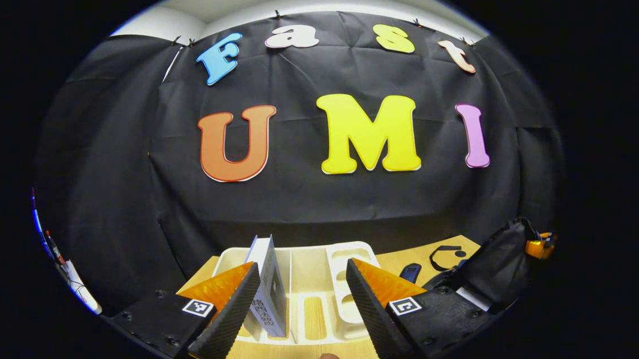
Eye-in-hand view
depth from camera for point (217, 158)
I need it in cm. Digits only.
50.7
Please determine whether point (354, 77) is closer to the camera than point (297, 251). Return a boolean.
false
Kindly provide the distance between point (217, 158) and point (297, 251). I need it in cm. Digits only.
41.7
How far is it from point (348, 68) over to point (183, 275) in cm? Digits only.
117.4
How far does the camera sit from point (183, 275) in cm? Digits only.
51.1
